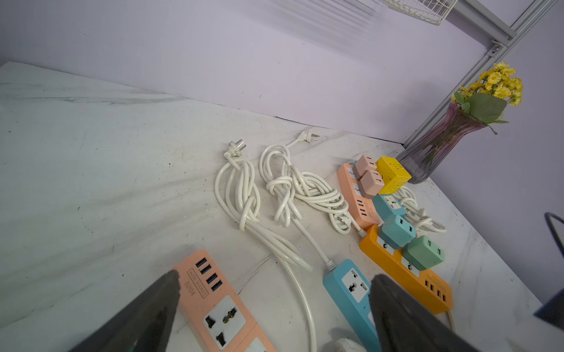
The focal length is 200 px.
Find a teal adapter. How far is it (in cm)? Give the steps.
Position in the image: (396, 231)
Endpoints: (387, 243), (407, 221)
Size in the image = √((407 - 387)² + (243 - 221)²) = 30 px
Physical size ≈ 5.1 cm
Distance from the camera = focal length · physical size / size in the image = 200 · 5.1 / 30 = 34.0 cm
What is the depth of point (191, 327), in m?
0.218
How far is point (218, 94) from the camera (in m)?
0.505
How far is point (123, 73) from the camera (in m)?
0.427
